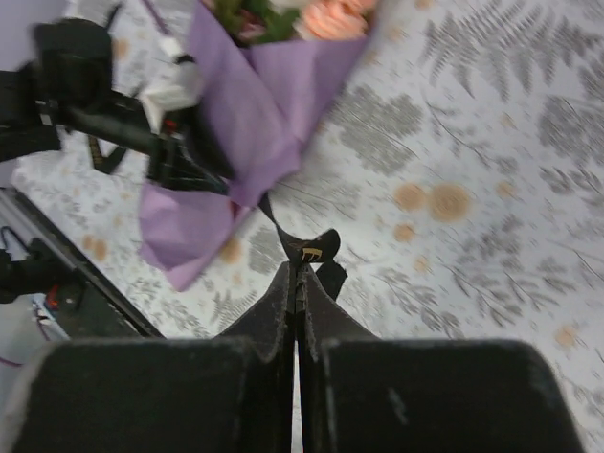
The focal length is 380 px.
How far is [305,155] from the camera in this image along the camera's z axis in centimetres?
46.5

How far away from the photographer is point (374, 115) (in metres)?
0.425

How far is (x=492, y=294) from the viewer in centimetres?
36.0

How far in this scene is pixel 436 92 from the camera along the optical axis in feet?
1.290

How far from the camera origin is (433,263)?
1.272ft

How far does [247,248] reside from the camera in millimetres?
502

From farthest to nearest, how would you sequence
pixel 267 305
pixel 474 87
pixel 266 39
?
pixel 266 39 > pixel 474 87 > pixel 267 305

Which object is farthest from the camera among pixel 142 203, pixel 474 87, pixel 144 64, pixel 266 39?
pixel 144 64

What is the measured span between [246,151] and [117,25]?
1.325ft

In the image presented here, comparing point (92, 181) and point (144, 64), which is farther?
point (92, 181)

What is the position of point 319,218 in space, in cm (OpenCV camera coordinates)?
(2.1, -0.9, 45.3)

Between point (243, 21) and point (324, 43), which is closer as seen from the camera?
point (324, 43)

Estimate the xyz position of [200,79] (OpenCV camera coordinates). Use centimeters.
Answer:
(-10.4, -15.0, 38.1)

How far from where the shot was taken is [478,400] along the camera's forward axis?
0.030 metres

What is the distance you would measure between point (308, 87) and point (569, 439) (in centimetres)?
42.4

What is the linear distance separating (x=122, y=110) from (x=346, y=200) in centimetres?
26.7

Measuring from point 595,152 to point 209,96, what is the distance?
421 millimetres

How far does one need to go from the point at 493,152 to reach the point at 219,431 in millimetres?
398

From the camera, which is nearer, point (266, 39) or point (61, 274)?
point (266, 39)

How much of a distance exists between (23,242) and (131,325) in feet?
1.222

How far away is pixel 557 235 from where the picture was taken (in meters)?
0.337

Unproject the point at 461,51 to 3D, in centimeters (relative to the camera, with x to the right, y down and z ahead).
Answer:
(16.4, -18.0, 38.3)

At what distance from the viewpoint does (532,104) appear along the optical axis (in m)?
0.351
